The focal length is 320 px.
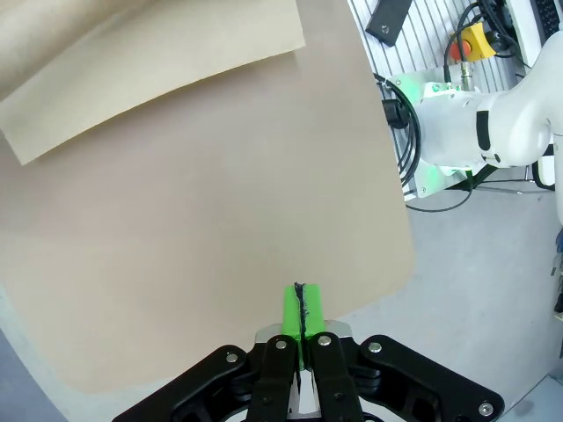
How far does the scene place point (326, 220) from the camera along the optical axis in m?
0.40

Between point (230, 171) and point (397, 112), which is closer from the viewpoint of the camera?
point (230, 171)

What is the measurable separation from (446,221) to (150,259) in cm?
152.6

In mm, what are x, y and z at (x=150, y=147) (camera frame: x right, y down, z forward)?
(-150, -78, 341)

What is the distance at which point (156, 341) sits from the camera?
39.2 cm

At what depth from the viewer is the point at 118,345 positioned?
1.254 ft

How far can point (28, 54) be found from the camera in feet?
0.66

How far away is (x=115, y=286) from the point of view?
365 mm

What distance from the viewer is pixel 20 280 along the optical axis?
1.095 ft

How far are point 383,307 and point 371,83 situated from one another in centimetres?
136.6

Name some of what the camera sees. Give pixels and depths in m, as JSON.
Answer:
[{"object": "emergency-stop button", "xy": [473, 36], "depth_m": 0.471}]

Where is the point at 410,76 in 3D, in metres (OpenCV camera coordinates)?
(0.244, -0.261, 0.524)

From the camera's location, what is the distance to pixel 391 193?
1.359ft

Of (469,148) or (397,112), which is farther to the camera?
(397,112)

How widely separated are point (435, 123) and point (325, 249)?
0.969ft

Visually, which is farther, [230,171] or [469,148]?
[469,148]

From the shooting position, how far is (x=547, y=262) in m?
1.81

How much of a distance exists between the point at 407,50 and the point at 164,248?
54.9 centimetres
